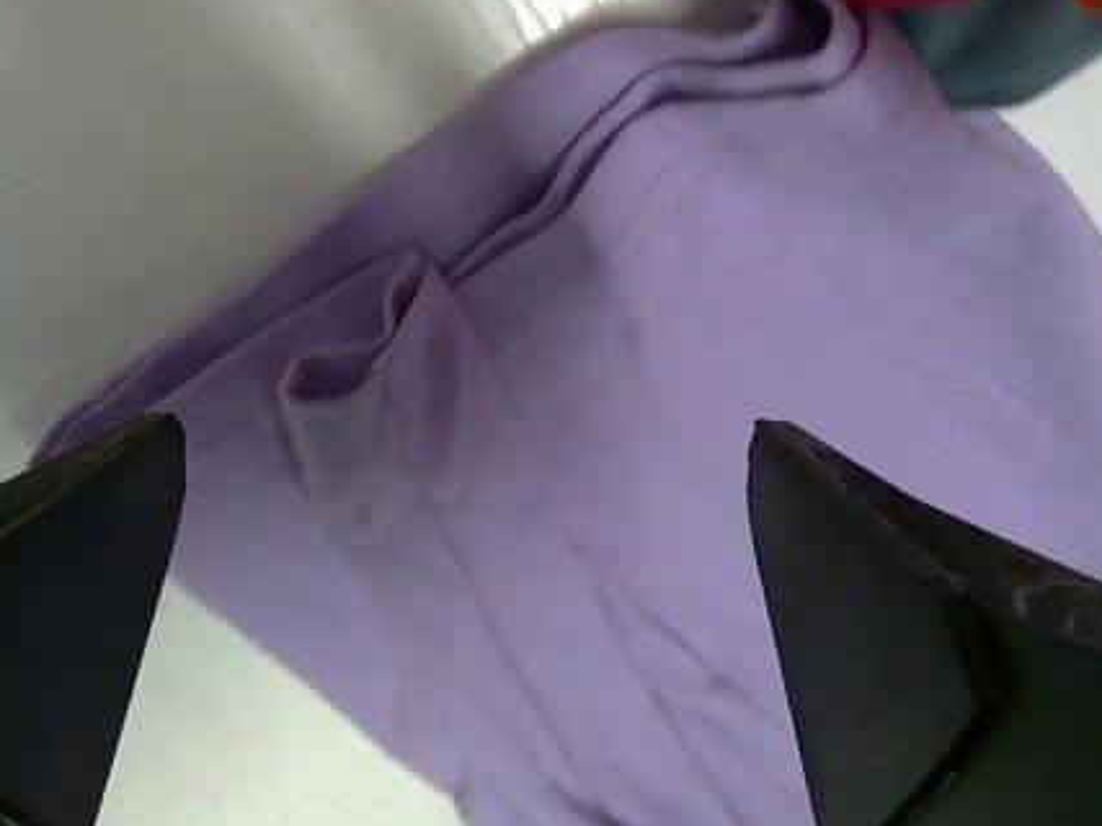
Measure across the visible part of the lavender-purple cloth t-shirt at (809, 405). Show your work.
True size ≈ 20.2 cm
Edge pixels: (370, 733), (1078, 206)
Size in pixels = √((1078 − 370)² + (733 − 206)²) = 883 px
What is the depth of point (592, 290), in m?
0.20
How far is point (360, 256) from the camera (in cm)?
18.9
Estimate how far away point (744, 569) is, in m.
0.24
